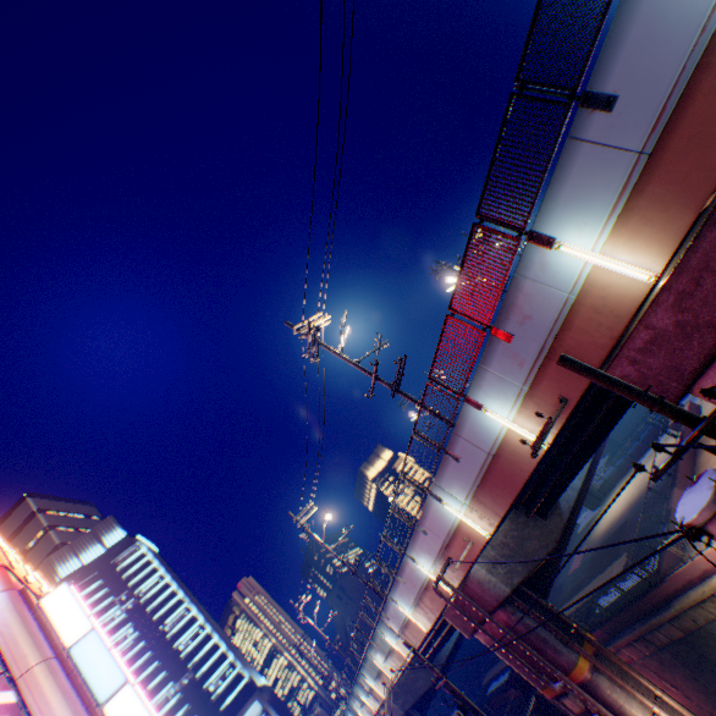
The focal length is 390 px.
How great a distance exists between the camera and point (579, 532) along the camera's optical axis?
4586cm

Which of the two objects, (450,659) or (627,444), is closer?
(450,659)

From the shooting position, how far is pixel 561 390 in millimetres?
9573

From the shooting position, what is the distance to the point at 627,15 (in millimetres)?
6093

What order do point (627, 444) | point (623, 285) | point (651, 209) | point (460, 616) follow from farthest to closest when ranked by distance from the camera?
1. point (627, 444)
2. point (460, 616)
3. point (623, 285)
4. point (651, 209)

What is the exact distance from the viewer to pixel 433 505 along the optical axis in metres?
14.9

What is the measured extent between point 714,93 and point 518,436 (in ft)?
26.7

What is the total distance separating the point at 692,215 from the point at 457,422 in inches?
300

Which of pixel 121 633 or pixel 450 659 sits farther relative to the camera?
pixel 121 633

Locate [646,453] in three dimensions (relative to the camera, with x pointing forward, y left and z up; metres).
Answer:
(38.20, -28.77, -9.55)

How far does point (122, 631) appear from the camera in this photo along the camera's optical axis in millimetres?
62789

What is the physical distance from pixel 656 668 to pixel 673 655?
208cm

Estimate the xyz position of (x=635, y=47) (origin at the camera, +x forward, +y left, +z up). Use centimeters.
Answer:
(618, -444, 496)

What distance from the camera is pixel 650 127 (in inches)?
255

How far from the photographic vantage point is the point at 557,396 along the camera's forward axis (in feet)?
31.8

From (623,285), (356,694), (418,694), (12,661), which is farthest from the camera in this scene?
(356,694)

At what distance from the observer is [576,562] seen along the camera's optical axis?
40.2 m

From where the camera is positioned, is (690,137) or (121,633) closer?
(690,137)

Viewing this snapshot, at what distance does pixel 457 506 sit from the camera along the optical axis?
1404cm

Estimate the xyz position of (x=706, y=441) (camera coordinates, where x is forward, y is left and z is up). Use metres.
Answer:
(26.73, -24.37, -5.85)

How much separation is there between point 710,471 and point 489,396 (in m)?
6.07

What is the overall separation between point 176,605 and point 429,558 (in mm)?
68188

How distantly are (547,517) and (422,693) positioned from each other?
22.1 meters
